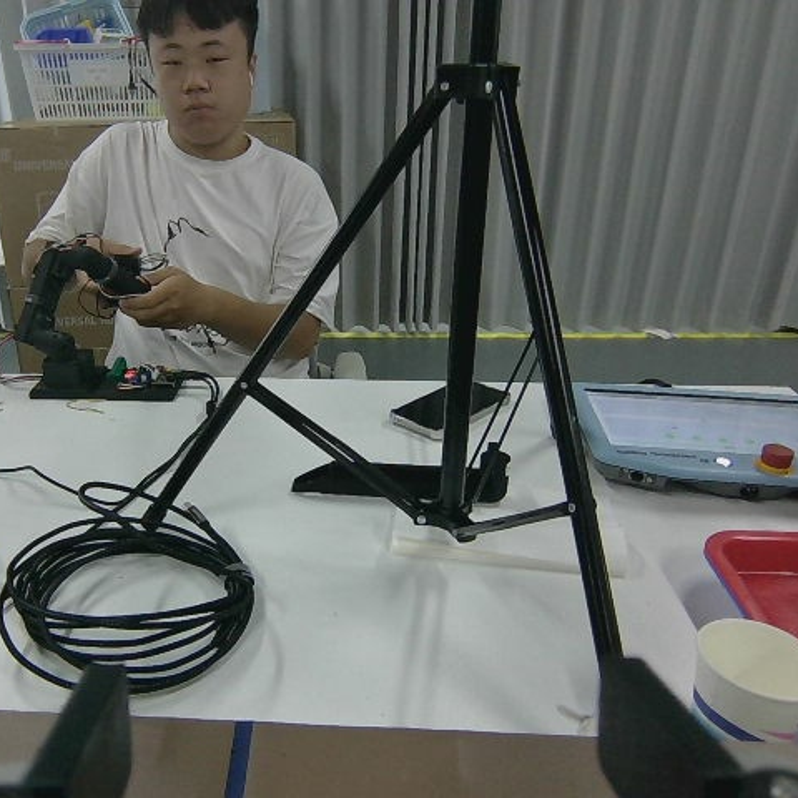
For alignment with the paper cup at pixel column 757, row 674, the direction of travel is right.
In the pointing direction, the distance still to close between the jaws and the paper cup at pixel column 757, row 674 is 0.290 m.
